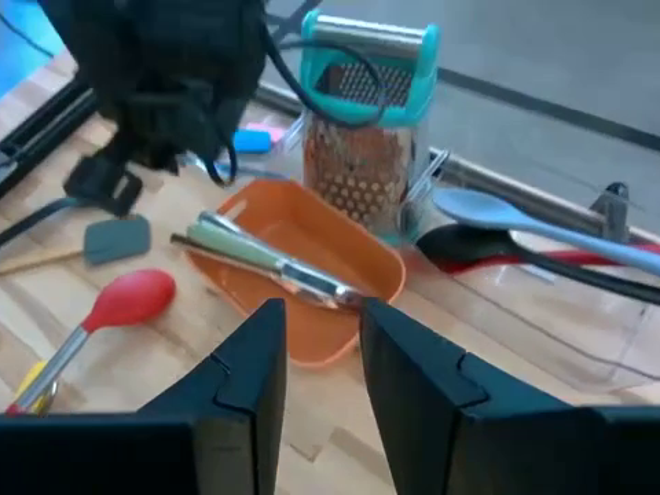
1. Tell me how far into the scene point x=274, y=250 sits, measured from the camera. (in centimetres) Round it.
47cm
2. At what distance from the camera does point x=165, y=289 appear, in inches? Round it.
20in
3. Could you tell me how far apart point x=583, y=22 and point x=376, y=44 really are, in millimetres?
2081mm
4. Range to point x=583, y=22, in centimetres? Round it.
199cm
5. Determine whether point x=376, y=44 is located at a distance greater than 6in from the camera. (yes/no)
Yes
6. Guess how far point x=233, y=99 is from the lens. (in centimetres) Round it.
31cm
